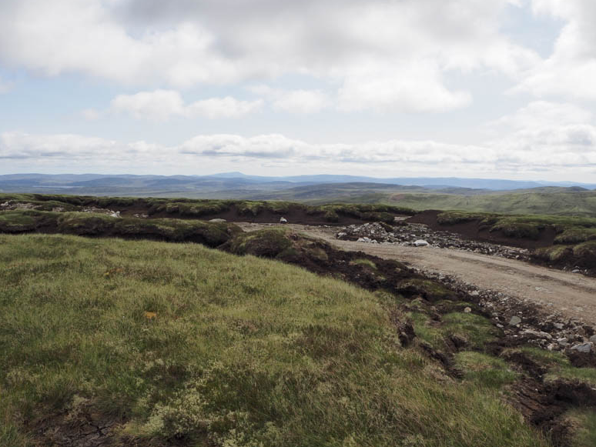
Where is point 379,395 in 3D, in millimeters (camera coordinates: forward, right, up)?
(6516, 1730, -3683)

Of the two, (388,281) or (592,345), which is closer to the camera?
(592,345)

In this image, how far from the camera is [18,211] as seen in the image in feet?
97.2

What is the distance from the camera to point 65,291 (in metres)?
12.3

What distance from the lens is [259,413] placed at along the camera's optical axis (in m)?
6.30

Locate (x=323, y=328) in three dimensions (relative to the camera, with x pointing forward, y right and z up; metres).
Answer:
(10.01, 0.82, -3.45)

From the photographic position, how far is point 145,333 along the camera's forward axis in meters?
9.46

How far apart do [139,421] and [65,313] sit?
6568mm

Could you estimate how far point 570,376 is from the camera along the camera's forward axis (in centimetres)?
913

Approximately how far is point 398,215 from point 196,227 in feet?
146

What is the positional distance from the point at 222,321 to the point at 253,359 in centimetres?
267

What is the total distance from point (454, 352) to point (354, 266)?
12.5 metres

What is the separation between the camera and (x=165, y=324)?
1006 centimetres

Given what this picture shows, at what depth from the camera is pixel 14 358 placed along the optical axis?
8013 millimetres

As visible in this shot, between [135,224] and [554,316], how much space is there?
1200 inches

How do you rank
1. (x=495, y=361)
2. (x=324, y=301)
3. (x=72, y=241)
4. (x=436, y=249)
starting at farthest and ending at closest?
(x=436, y=249)
(x=72, y=241)
(x=324, y=301)
(x=495, y=361)

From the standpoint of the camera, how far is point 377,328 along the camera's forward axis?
10119 mm

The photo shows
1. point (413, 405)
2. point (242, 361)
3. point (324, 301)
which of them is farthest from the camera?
point (324, 301)

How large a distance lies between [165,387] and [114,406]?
3.41 ft

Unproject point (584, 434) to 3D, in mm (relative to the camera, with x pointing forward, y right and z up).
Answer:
(5993, 5563, -4110)

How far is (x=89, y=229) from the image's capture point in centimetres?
2635

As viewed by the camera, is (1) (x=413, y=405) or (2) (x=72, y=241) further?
(2) (x=72, y=241)

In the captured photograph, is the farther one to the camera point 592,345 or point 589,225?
point 589,225
